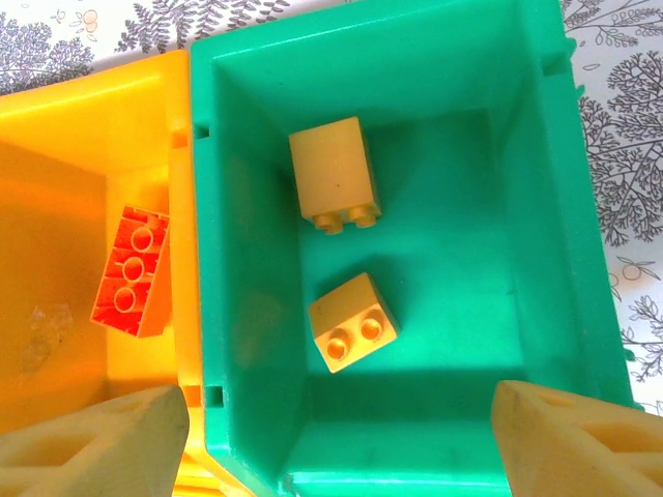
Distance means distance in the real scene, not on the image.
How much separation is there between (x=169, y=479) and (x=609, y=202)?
19.2 centimetres

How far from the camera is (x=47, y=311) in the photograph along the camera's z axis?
0.197m

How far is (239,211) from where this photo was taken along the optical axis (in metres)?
0.146

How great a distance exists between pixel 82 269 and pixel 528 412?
22.6 centimetres

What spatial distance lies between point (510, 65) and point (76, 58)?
270 mm

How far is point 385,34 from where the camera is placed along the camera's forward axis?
132 mm

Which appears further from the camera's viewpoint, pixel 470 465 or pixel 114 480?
pixel 470 465

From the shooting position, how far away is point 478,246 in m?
0.184

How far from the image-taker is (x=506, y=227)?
0.588 feet

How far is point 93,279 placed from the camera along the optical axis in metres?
0.225

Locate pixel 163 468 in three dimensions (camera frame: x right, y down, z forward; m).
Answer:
(-0.035, 0.045, 0.082)

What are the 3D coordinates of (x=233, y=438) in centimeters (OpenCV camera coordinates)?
(-3.1, 5.9, 12.5)

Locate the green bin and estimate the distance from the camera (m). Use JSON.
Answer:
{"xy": [243, 155], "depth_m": 0.153}

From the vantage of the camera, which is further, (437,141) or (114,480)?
(437,141)

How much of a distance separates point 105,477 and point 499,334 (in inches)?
6.27

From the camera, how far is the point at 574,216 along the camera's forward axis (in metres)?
0.108

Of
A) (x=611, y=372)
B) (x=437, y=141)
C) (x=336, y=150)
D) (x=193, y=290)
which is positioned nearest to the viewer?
(x=611, y=372)

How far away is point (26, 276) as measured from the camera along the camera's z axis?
0.189 meters
